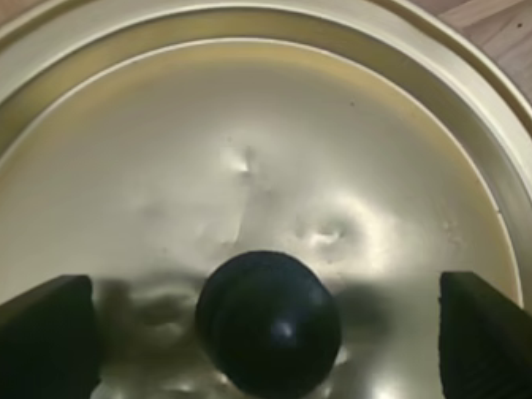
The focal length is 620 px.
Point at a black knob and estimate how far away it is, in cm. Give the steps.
Location: (269, 323)
Endpoints: (215, 270), (324, 378)
Apparent span = √((324 − 215)² + (378 − 270)²) = 153 px
Physical span ≈ 2.9 cm
Distance = focal length × physical span ÷ apparent span = 620 × 2.9 ÷ 153 = 11.8 cm
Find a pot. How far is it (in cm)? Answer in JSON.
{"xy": [393, 170], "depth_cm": 15.2}
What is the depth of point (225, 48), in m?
0.151
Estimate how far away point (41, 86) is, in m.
0.136
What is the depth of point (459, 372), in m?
0.104
